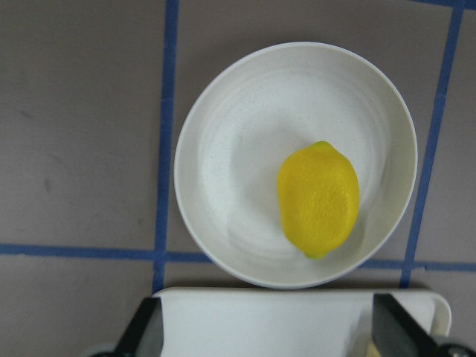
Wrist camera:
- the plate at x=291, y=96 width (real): 19.9cm
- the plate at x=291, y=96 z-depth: 28.4cm
